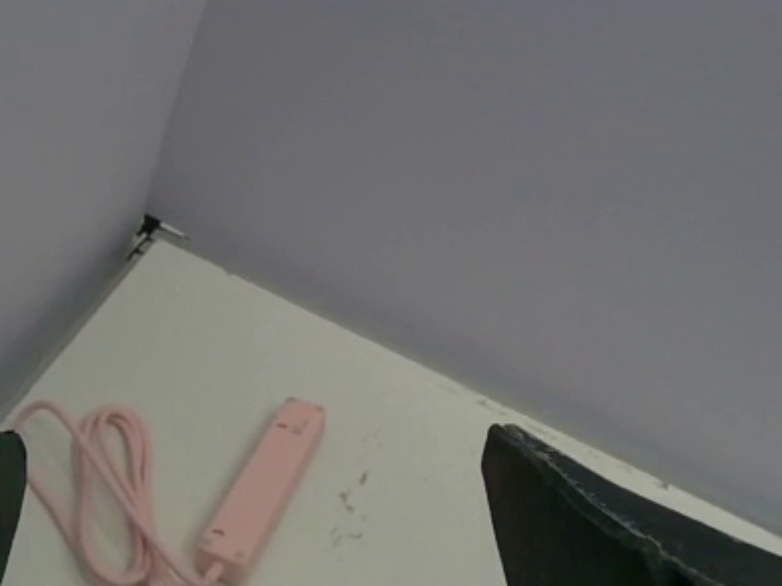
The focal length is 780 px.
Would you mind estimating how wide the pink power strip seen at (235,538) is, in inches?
I'd put it at 1.8 in.

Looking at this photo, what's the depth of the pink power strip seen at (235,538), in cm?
The pink power strip seen at (235,538) sits about 61.2 cm away.

